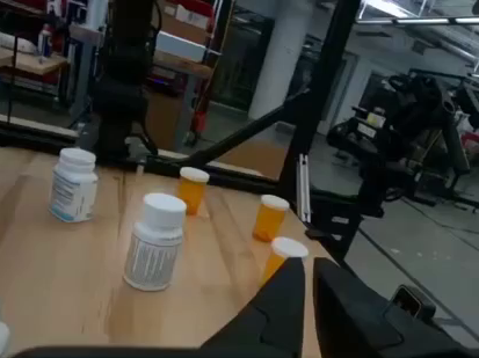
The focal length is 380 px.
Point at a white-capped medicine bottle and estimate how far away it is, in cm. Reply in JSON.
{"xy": [157, 231], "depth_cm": 37.2}
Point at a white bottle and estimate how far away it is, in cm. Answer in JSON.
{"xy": [74, 177], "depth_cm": 44.9}
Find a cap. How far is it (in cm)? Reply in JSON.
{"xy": [165, 209], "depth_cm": 36.9}
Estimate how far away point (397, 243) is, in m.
3.635
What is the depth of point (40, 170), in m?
0.574
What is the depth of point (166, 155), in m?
0.800
